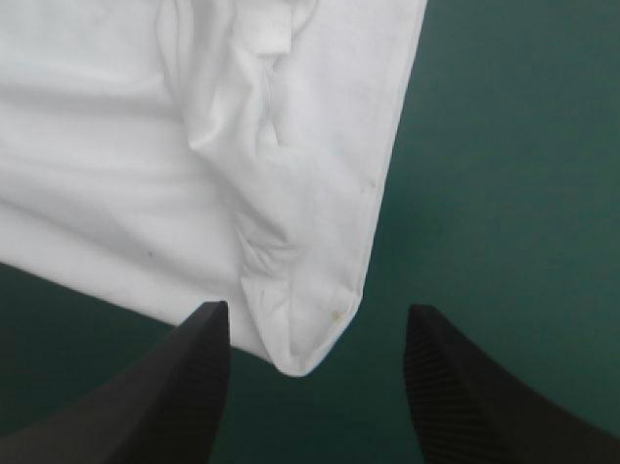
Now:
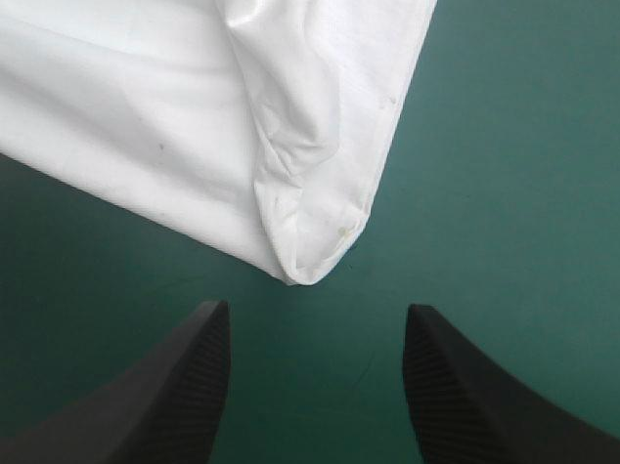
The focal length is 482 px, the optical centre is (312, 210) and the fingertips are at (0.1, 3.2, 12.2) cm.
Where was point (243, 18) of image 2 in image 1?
[203, 139]
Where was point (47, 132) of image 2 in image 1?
[51, 247]
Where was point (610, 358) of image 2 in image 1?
out of view
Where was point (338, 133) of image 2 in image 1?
[317, 223]
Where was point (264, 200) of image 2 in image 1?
[251, 295]
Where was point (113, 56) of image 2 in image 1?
[99, 176]
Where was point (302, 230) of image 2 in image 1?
[296, 316]
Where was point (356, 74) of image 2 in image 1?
[333, 162]
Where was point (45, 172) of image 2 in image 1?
[54, 282]
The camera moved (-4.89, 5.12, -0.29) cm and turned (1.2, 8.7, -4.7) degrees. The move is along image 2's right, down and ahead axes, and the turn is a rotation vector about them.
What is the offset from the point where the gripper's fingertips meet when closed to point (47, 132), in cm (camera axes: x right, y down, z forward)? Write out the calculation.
In image 1: (51, 247)
Lens distortion: small
Without the rotation = (51, 247) rotated by (-1.2, -8.7, 4.7) degrees = (-56, 235)
Disparity in x = -56 - 47 = -103 px
Pixels from centre = -56 - 312 = -368 px
Depth = (focal length * move right - pixels from centre * move ahead) / disparity = (482 * (-4.89) - (-368) * (-0.29)) / (-103) = (-2356.98 - 106.72) / (-103) = -2463.7 / (-103) = 23.9 cm
Right of the camera ≈ -12.9 cm
Down from the camera ≈ -3.9 cm
From the fingertips = (right, down, depth) - fingertips = (-12.9, -3.9, 23.9) - (0.1, 3.2, 12.2) = (-13.0, -7.1, 11.7) cm
Would closing now pinch that exact spot? no
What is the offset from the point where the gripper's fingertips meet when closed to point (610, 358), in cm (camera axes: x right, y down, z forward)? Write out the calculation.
In image 1: out of view, so can't triangulate
Depth by eye ≈ 28.0 cm
Right of the camera = (x - centre x) * depth / focal length = (610 - 312) * 28.0 / 482 = 17.3 cm
Down from the camera = (y - centre y) * depth / focal length = (358 - 210) * 28.0 / 482 = 8.6 cm
From the fingertips = (right, down, depth) - fingertips = (17.3, 8.6, 28.0) - (0.1, 3.2, 12.2) = (17.2, 5.4, 15.8) cm
Would closing now pinch that exact spot? no
